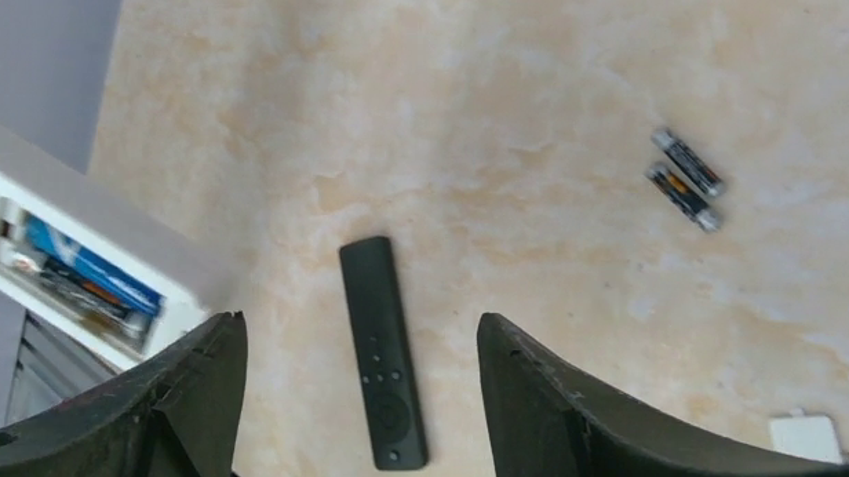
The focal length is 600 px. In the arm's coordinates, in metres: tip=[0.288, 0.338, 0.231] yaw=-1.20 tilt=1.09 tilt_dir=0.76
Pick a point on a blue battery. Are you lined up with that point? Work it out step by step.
Blue battery: at (46, 237)
Going straight down, the gripper lands at: (594, 310)
Gap right in the picture ≈ -0.065 m
Gap up in the picture ≈ 0.021 m
Picture right, in the arm's axes = (cos(yaw), sin(yaw)) = (cos(-1.20), sin(-1.20)) = (0.362, -0.932)
Picture up, in the arm's axes = (-sin(yaw), cos(yaw)) = (0.932, 0.362)
Move = gap right × picture right + gap up × picture up = -0.065 × (0.362, -0.932) + 0.021 × (0.932, 0.362) = (-0.004, 0.068) m
New position = tip + move = (0.288, 0.338) + (-0.004, 0.068) = (0.284, 0.406) m
Distance to move = √((-0.004)² + 0.068²) = 0.068 m
Lined up (within 0.02 m)? 0.068 ≥ 0.02, so no
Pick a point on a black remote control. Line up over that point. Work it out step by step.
Black remote control: at (367, 257)
Going straight down, the gripper lands at: (594, 310)
Gap right in the picture ≈ -0.143 m
Gap up in the picture ≈ 0.033 m
Picture right, in the arm's axes = (cos(yaw), sin(yaw)) = (cos(-1.20), sin(-1.20)) = (0.362, -0.932)
Picture up, in the arm's axes = (-sin(yaw), cos(yaw)) = (0.932, 0.362)
Move = gap right × picture right + gap up × picture up = -0.143 × (0.362, -0.932) + 0.033 × (0.932, 0.362) = (-0.021, 0.145) m
New position = tip + move = (0.288, 0.338) + (-0.021, 0.145) = (0.267, 0.483) m
Distance to move = √((-0.021)² + 0.145²) = 0.147 m
Already lined up (within 0.02 m)? 0.147 ≥ 0.02, so no
